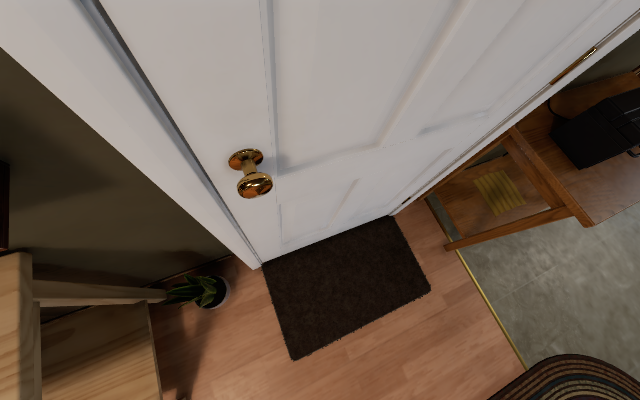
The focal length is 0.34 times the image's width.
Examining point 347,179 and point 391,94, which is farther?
point 347,179

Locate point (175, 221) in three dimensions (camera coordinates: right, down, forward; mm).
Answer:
(-420, 62, 692)

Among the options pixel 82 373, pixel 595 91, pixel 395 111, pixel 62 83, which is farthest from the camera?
pixel 595 91

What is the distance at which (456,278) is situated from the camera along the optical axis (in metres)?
1.403

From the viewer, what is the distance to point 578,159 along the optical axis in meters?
0.811

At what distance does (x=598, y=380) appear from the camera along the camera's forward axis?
1288 mm

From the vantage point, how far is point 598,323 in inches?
55.79

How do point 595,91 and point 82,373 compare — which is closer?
point 82,373

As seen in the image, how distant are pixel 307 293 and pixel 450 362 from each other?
2.678ft

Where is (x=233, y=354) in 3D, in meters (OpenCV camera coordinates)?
(-0.406, 0.724, 1.116)

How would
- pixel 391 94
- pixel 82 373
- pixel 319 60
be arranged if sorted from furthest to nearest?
pixel 82 373 → pixel 391 94 → pixel 319 60

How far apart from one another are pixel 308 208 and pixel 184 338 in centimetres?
93.9

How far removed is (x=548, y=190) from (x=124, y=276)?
1639 mm

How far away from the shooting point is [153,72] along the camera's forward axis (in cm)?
20.4

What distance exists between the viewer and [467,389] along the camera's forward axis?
3.913 feet

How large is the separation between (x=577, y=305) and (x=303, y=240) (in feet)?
5.645

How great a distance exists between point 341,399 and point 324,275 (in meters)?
0.556

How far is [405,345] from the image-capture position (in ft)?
4.036

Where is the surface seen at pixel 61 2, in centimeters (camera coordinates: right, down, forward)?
(-15.0, -11.5, 13.8)

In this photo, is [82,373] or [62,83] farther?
[82,373]

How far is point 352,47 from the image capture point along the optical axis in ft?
0.876

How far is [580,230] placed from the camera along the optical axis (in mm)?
1656

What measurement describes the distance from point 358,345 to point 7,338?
46.63 inches
